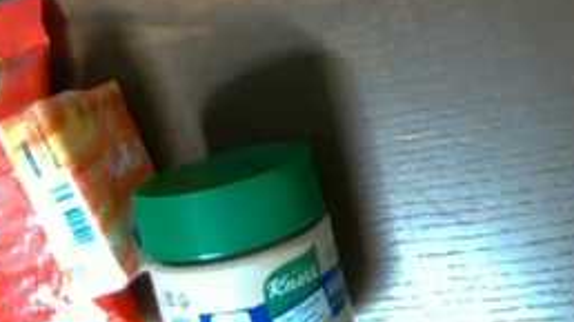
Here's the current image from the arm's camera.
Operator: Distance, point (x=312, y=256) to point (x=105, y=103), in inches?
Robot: About 3.9 inches.
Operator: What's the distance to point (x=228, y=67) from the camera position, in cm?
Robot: The depth is 29.0 centimeters.
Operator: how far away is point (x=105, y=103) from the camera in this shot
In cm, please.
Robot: 28.1 centimeters or so.
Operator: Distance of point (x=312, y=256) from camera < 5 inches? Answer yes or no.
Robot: no
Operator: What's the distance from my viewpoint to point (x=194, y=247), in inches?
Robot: Estimated at 9.5 inches.
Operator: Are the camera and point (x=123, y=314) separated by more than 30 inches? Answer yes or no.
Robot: no
